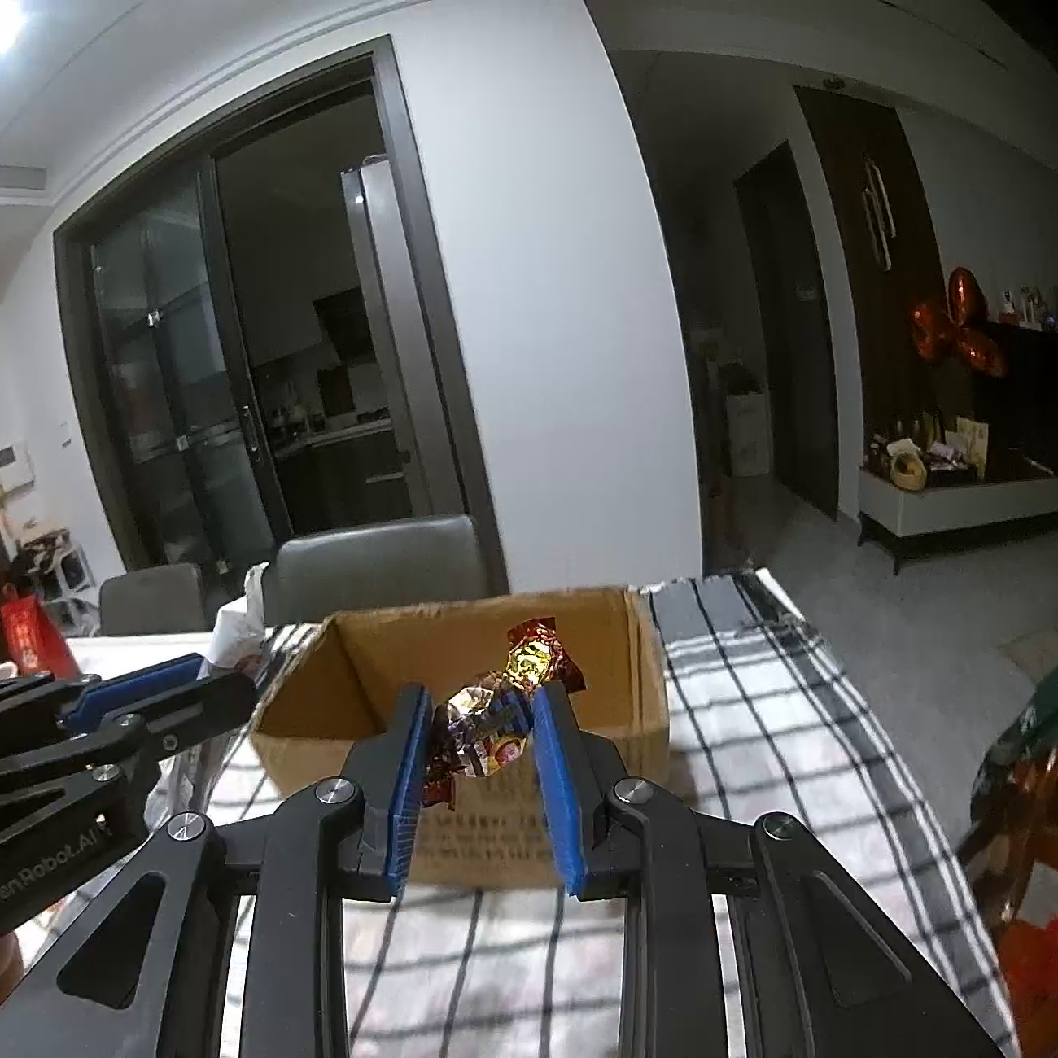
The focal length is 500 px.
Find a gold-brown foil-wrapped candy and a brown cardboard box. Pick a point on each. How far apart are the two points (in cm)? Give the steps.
Gold-brown foil-wrapped candy: pixel (481, 729), depth ≈ 11.7 cm
Brown cardboard box: pixel (332, 699), depth ≈ 36.4 cm
Difference across the image ≈ 13.2 cm
Depth difference = 36.4 − 11.7 = 24.7 cm
Distance = √(difference across the image² + depth difference²) = √(13.2² + 24.7²) = 28.0 cm
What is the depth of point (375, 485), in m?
3.51
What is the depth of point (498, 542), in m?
1.50
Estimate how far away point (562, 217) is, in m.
1.08
